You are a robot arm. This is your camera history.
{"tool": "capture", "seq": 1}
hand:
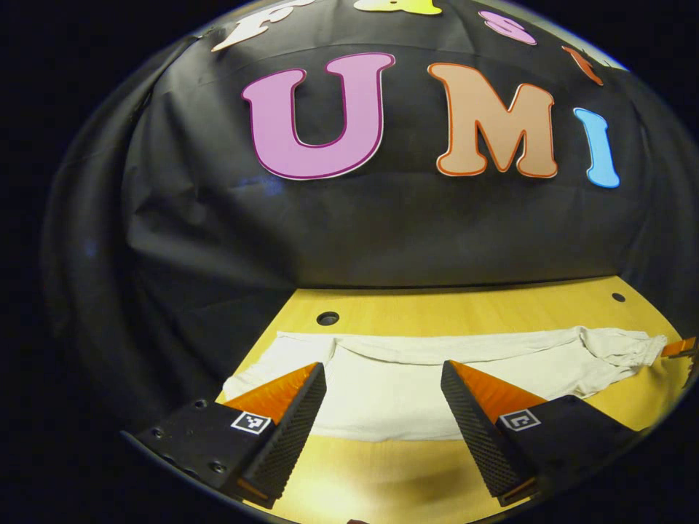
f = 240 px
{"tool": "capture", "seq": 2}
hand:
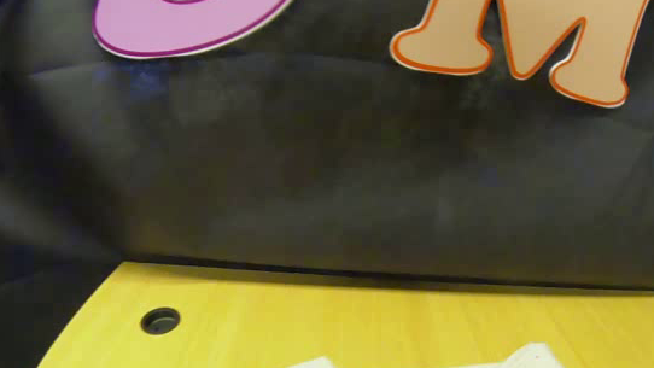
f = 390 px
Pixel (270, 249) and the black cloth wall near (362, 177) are 15.7 centimetres apart.
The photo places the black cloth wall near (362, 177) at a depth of 44.0 centimetres.
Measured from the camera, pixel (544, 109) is 39.1 centimetres away.
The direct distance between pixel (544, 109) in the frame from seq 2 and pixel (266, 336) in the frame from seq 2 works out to 43.1 centimetres.
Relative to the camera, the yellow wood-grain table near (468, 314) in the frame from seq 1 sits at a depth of 36.5 centimetres.
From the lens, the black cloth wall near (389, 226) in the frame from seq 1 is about 37.4 centimetres away.
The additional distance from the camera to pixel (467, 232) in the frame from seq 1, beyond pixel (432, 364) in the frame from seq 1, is 6.2 centimetres.
